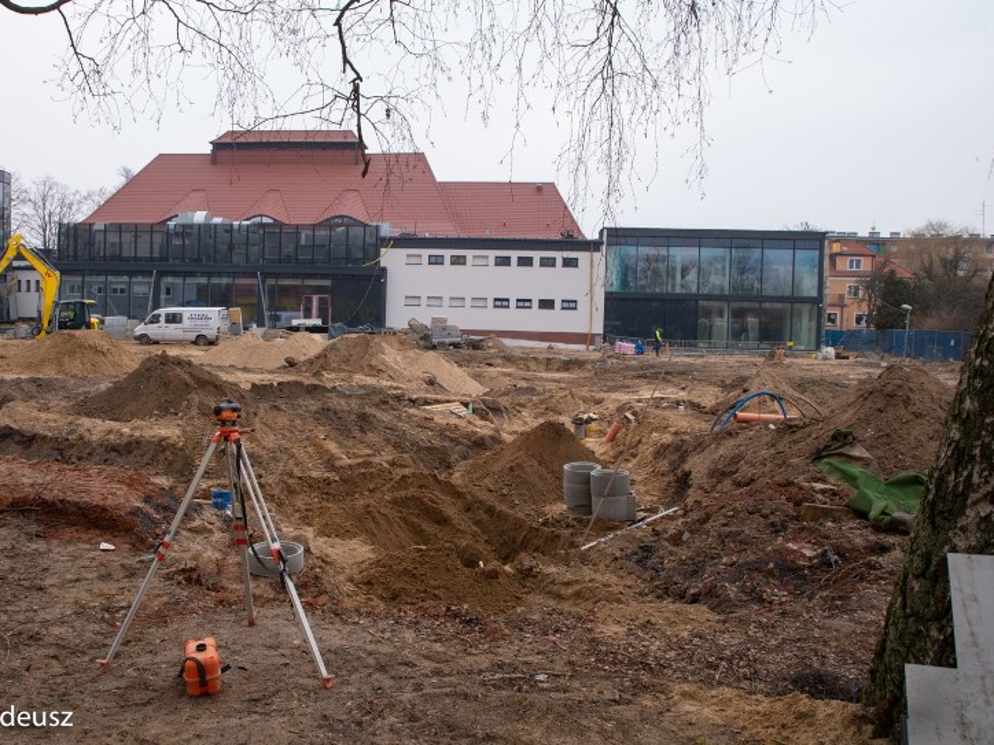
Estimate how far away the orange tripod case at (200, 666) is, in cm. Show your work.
Opposite edges: (201, 638), (201, 695)
True size ≈ 30.3 cm
Size in the image = 695 - 638 = 57 px
Focal length ≈ 870 px
Distance = focal length · true size / size in the image = 870 · 30.3 / 57 = 462.5 cm
